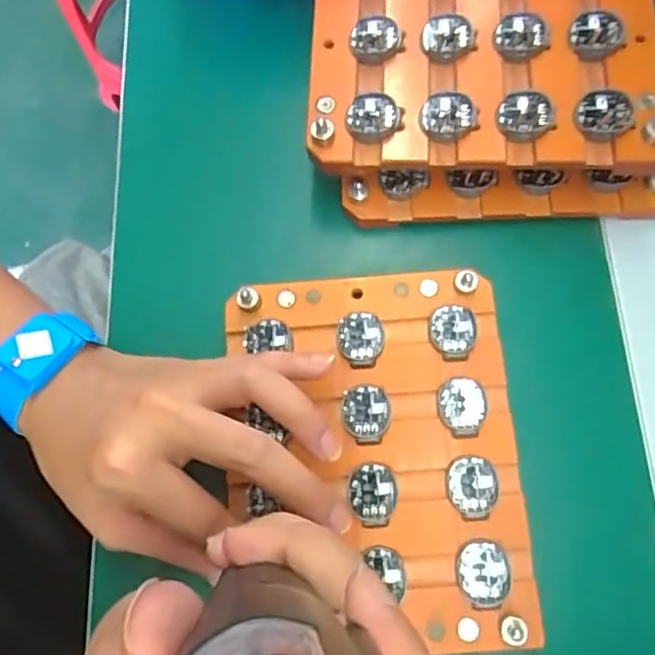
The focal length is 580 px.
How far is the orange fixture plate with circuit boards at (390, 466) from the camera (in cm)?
29.5
